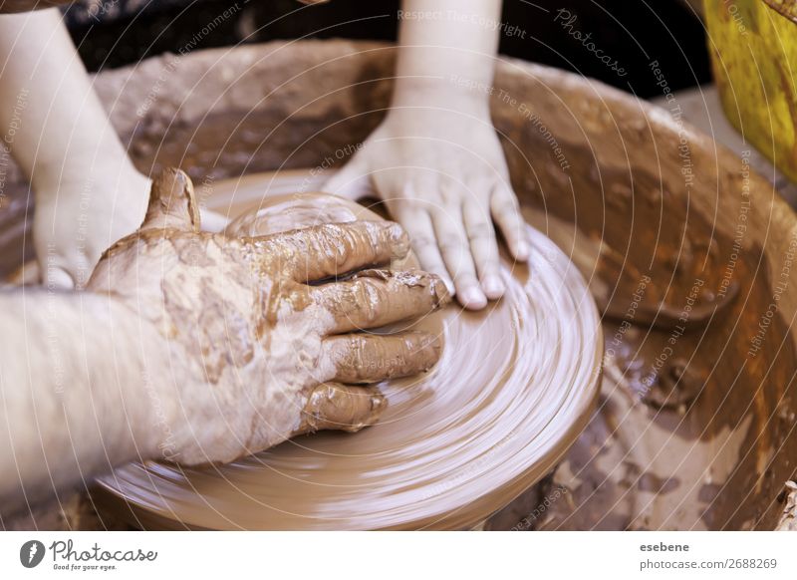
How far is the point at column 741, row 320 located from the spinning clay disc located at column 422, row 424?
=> 21.7 centimeters
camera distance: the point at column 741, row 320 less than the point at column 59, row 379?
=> no
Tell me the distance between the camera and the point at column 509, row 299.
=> 66.6 centimeters
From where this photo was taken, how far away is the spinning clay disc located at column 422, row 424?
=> 60.7 centimeters
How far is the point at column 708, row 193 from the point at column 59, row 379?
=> 40.2 centimeters
